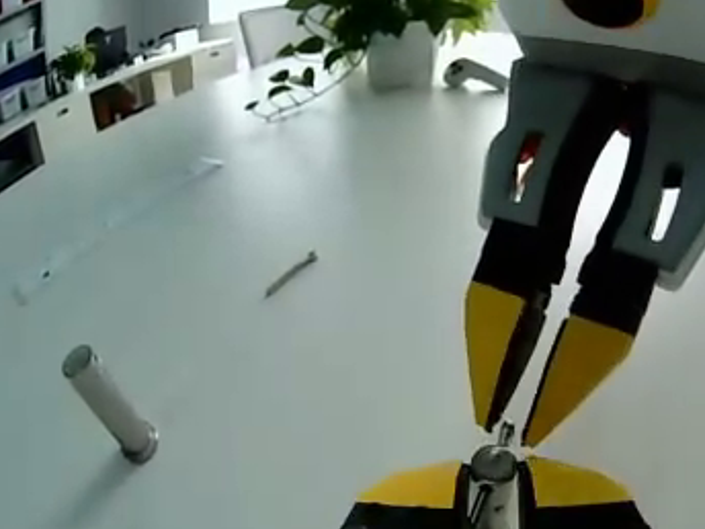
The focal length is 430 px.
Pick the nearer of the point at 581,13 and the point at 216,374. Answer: point at 581,13
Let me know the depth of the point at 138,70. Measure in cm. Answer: 259.5
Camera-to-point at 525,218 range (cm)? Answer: 13.0
